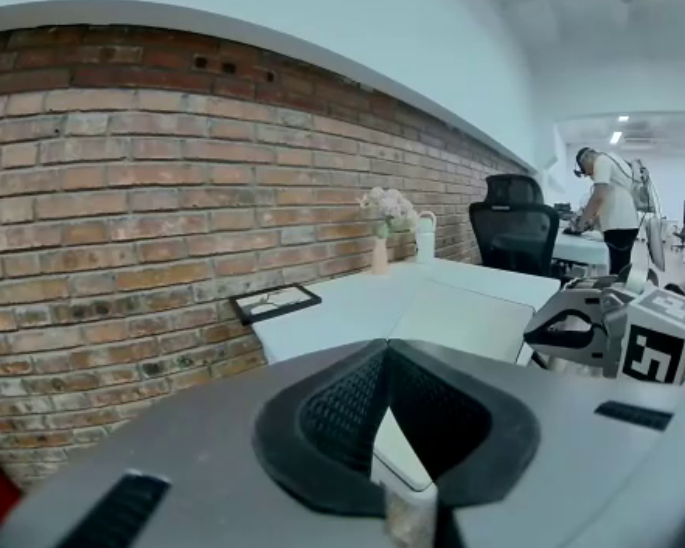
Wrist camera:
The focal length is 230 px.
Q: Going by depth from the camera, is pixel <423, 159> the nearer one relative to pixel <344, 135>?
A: no
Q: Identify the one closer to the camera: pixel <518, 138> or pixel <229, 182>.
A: pixel <229, 182>
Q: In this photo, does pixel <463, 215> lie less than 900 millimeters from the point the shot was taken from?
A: no
